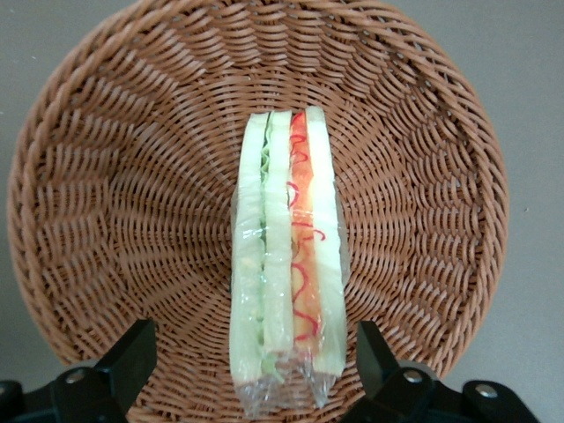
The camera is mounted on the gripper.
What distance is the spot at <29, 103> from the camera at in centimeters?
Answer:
23.0 cm
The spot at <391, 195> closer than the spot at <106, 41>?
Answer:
no
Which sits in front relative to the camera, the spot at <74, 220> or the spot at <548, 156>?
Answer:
the spot at <74, 220>
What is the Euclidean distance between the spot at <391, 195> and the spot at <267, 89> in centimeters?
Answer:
11.1 cm
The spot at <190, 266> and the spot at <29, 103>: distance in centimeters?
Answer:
15.5 cm
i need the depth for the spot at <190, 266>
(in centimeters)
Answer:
24.7 cm
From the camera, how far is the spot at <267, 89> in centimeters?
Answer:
22.3 cm
